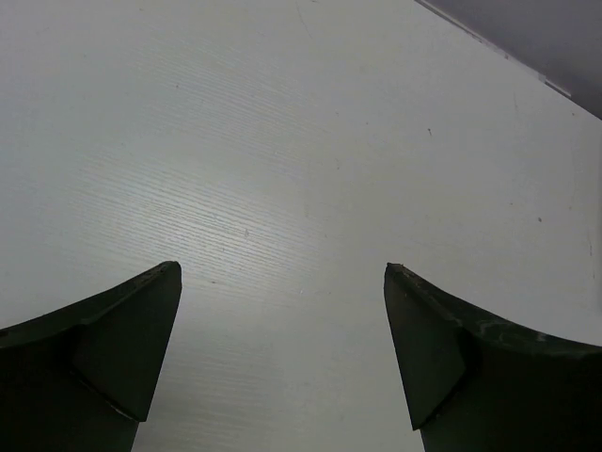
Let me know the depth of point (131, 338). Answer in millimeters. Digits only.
106

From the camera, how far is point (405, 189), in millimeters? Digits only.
409

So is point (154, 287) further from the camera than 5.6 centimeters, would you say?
yep

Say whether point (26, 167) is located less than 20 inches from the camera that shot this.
yep

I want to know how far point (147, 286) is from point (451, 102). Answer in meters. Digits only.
0.458

